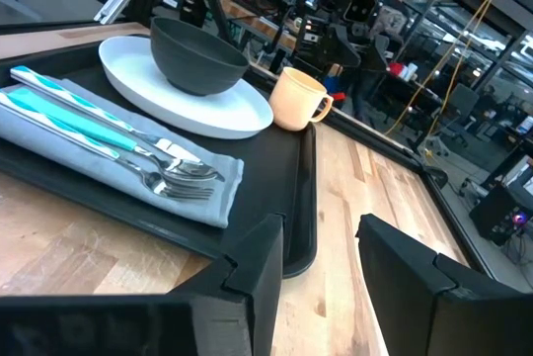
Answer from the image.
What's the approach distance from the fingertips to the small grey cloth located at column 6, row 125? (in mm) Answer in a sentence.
The forward offset of the small grey cloth located at column 6, row 125 from the gripper's fingertips along the gripper's pointing direction is 153 millimeters.
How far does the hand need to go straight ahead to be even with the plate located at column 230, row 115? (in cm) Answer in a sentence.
The remaining forward travel before the fingers are even with the plate located at column 230, row 115 is 39.1 centimeters.
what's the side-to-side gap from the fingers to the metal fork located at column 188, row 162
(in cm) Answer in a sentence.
The left/right displacement of the metal fork located at column 188, row 162 relative to the tool tip is 12.4 centimeters to the left.
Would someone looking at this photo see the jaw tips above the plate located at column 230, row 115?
No.
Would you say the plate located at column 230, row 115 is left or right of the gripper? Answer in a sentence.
Compared with the jaws, the plate located at column 230, row 115 is off to the left.
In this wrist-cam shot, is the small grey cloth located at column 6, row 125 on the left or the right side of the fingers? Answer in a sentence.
Relative to the gripper, the small grey cloth located at column 6, row 125 is on the left.
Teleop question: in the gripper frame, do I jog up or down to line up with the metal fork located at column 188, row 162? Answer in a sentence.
To aim directly at the metal fork located at column 188, row 162, the end effector must shift, in its own frame, down.
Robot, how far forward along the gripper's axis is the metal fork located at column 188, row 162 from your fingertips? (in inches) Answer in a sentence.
The along-axis distance from the fingertips to the metal fork located at column 188, row 162 works out to 8.7 inches.
